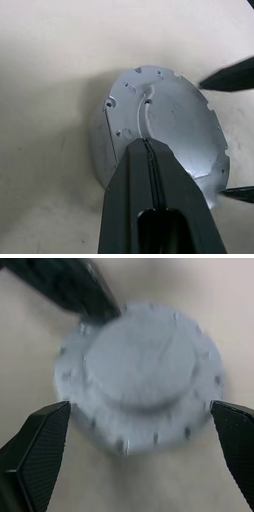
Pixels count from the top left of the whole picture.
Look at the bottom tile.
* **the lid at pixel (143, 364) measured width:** 8.2cm
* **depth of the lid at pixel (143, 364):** 10.6cm
